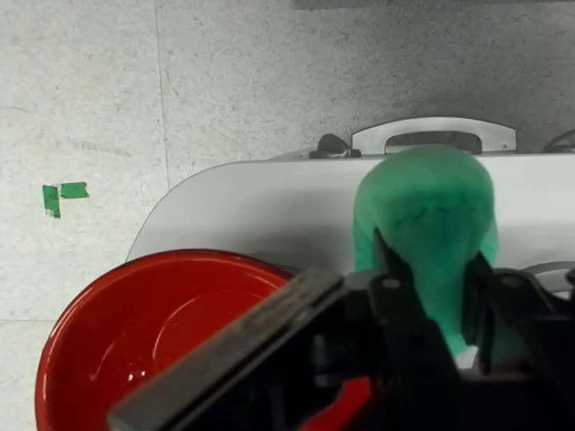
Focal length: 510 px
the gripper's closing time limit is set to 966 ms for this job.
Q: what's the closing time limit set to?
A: 966 ms
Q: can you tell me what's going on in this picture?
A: a dark gripper is over a soft green object, with a shiny red bowl beside it on a white surface above a speckled floor.
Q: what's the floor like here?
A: pale, speckled tiles
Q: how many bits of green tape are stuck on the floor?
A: there are two bits of green tape on the floor.
Q: Estimate the distance between the camera and the surface at <45, 419>.
A: It's roughly 25.3 centimeters from the lens.
Q: So how far away from us is the surface at <452, 10> in this picture?
A: The depth is 66.1 centimeters.
Q: what depth is the red bowl at <91, 336> at
A: About 25.5 centimeters from the camera.
